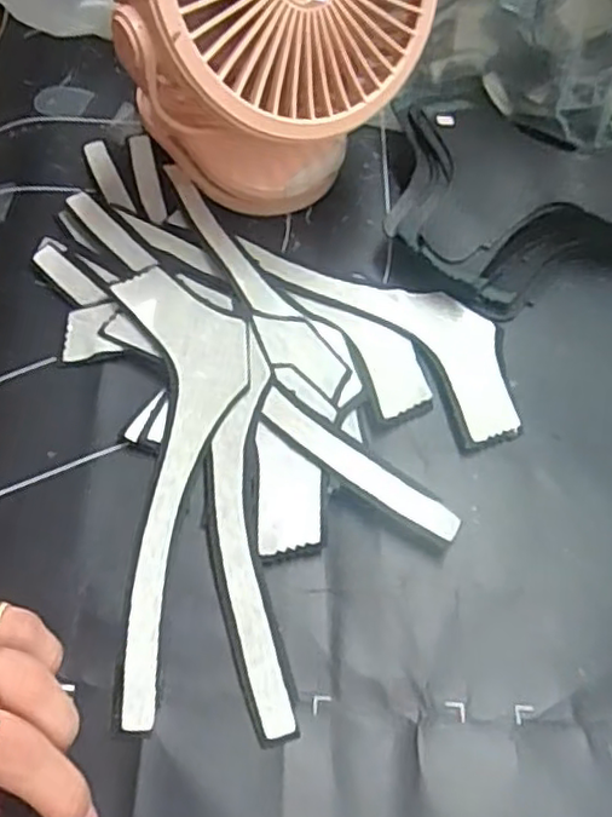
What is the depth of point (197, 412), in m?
0.304
